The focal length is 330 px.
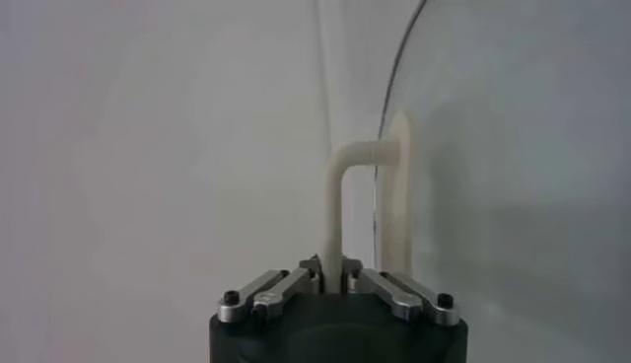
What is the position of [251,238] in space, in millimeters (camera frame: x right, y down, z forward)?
(-110, 94, 549)

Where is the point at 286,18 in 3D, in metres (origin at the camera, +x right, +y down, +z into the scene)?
(-0.055, -0.295, 0.580)

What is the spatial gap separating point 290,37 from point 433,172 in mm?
433

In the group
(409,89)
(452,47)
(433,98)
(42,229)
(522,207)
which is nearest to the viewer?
(522,207)

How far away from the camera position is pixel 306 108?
57.5cm

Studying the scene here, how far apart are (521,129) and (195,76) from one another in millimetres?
525

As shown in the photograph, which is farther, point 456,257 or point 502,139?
point 456,257

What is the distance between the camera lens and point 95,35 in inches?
20.94

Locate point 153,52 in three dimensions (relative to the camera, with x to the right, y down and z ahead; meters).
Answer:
(-0.277, -0.220, 0.545)

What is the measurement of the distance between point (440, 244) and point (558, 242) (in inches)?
3.91

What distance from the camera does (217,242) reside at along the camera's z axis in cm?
54.0

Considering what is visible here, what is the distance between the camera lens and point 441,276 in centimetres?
25.6

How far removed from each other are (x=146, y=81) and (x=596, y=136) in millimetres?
593

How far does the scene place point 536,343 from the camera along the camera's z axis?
6.38 inches

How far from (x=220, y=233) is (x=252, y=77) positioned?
0.28 m

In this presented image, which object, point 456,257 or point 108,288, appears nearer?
point 456,257

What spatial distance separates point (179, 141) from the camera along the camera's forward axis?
542 millimetres

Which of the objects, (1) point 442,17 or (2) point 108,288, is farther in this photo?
(2) point 108,288

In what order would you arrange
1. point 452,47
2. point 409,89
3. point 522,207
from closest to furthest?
1. point 522,207
2. point 452,47
3. point 409,89

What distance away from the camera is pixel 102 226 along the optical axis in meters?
0.51

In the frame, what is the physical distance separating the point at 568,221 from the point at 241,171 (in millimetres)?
480

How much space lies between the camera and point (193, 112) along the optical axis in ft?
1.80

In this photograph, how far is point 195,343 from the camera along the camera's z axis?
52.4 cm
